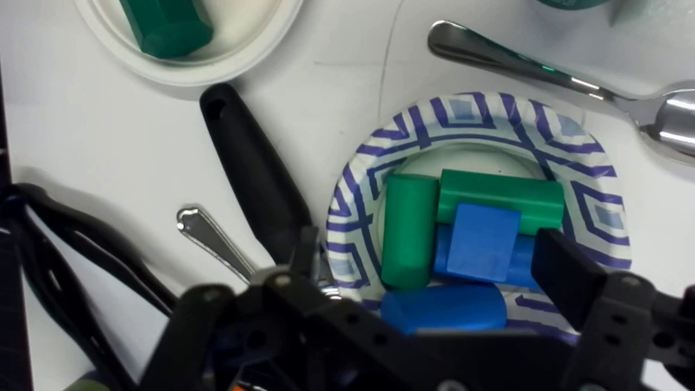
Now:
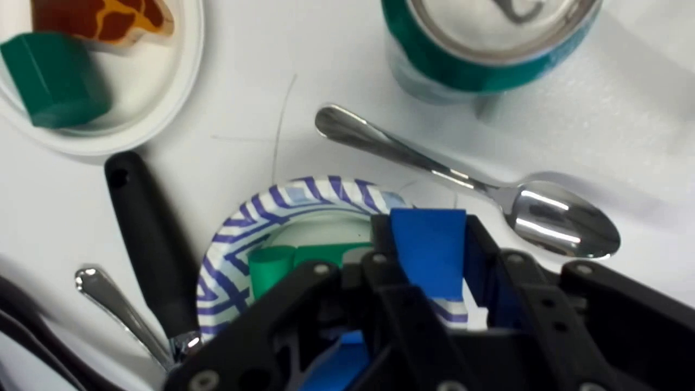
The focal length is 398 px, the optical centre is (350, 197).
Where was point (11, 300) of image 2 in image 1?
[113, 241]
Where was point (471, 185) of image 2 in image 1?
[602, 97]
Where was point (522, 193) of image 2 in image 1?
[668, 102]
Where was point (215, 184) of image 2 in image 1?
[318, 114]
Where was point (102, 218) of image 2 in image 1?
[202, 155]
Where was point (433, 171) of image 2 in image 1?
[559, 87]
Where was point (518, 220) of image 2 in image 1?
[663, 134]
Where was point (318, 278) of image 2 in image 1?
on the gripper
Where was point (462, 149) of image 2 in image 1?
[592, 61]
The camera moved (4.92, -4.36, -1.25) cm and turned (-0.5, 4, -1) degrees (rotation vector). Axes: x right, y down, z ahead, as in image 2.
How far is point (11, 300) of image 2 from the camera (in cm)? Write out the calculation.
Match in image 1: (113, 241)
Lens distortion: small
Corrected for the turn = (113, 241) rotated by (0.5, -4, 1) degrees = (73, 235)
Shift in y = 235 - 300 = -65 px
Pixels from centre = 235 - 197 = 38 px
Depth = (focal length * move down - pixels from centre * move ahead) / shift = (398 * (-4.36) - 38 * (-1.25)) / (-65) = (-1735.28 - (-47.5)) / (-65) = -1687.78 / (-65) = 26.0 cm
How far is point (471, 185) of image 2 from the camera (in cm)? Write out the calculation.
Match in image 1: (602, 97)
Lens distortion: small
Corrected for the turn = (602, 97) rotated by (0.5, -4, 1) degrees = (567, 101)
Shift in x = 567 - 471 = 96 px
Pixels from centre = 567 - 350 = 217 px
Depth = (focal length * move right - pixels from centre * move ahead) / shift = (398 * 4.92 - 217 * (-1.25)) / 96 = (1958.16 - (-271.25)) / 96 = 2229.41 / 96 = 23.2 cm
